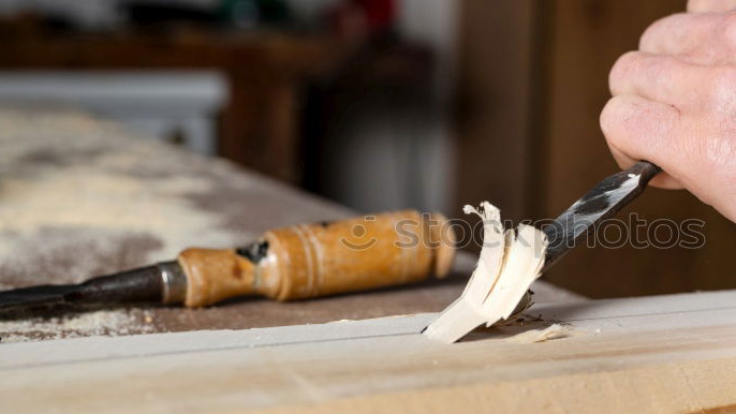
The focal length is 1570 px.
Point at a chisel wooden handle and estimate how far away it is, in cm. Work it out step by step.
Location: (321, 260)
Edge pixels: (168, 298), (454, 240)
Apparent size = √((454 - 168)² + (298 - 240)²) = 292 px
True size ≈ 11.3 cm
Depth = focal length · true size / apparent size = 1570 · 11.3 / 292 = 60.8 cm
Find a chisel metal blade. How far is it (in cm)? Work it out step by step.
Location: (595, 208)
Edge pixels: (542, 269), (652, 163)
Apparent size = √((652 - 542)² + (269 - 163)²) = 153 px
True size ≈ 5.5 cm
Depth = focal length · true size / apparent size = 1570 · 5.5 / 153 = 56.4 cm
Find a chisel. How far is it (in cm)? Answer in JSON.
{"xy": [616, 191], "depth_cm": 57.6}
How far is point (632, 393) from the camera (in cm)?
50.1
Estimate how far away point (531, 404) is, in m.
0.490
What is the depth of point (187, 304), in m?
0.591
